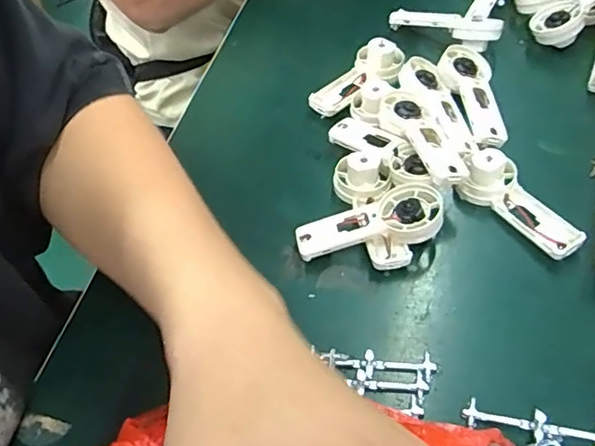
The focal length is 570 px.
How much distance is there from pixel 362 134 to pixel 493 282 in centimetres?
13.5

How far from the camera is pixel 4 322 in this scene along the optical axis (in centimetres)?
29.8

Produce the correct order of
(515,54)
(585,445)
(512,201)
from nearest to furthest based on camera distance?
(585,445)
(512,201)
(515,54)

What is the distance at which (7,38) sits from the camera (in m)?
0.266

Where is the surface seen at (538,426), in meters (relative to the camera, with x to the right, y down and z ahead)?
(0.121, 0.102, 0.288)

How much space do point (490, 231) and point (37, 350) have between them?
0.966 ft

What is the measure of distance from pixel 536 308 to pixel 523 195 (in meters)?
0.077

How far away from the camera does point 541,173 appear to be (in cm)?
40.2

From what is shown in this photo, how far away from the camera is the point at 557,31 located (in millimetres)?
464

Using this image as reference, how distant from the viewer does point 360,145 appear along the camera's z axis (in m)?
0.398

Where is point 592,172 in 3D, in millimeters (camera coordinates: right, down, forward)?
(204, -35, 399)

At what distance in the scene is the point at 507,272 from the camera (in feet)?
1.199

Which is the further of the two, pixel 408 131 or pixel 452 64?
pixel 452 64

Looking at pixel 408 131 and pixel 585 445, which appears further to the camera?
pixel 408 131

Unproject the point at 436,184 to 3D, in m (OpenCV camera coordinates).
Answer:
(0.087, -0.024, 0.359)

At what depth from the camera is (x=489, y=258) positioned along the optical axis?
376 mm

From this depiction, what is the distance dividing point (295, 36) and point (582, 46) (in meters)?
0.262

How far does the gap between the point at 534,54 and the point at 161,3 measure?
0.343m

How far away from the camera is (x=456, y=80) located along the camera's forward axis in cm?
43.0

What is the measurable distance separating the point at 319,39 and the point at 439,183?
0.272 m

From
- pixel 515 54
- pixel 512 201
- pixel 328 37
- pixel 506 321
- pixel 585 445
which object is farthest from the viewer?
pixel 328 37

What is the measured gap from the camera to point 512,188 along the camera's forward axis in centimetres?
38.2

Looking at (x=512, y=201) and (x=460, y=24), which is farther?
(x=460, y=24)
